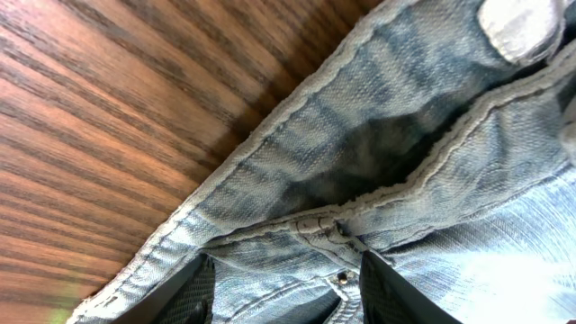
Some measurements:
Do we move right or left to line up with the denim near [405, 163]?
Right

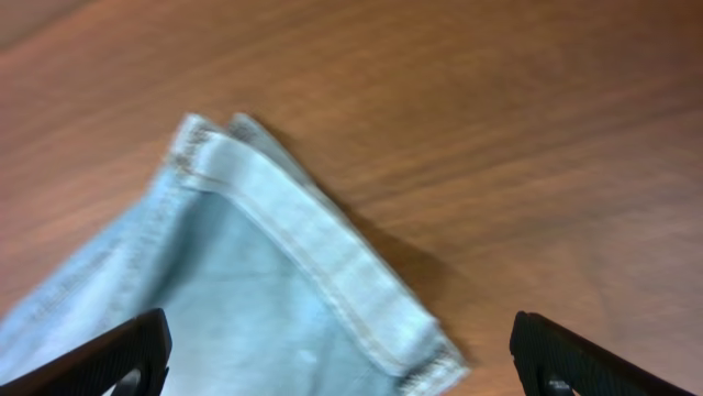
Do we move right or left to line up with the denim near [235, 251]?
Left

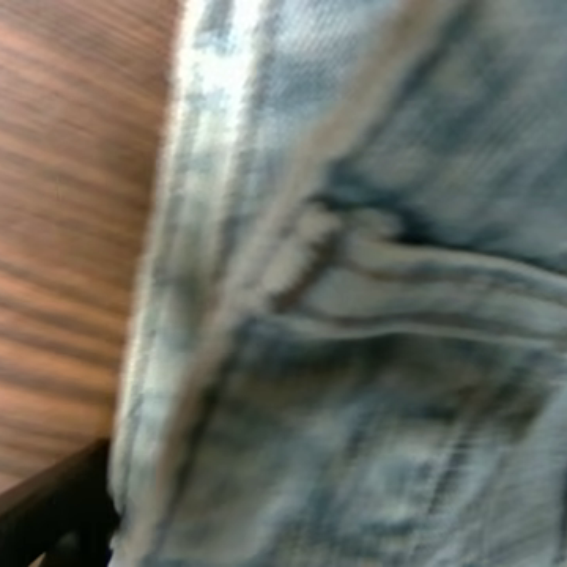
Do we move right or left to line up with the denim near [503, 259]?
Right

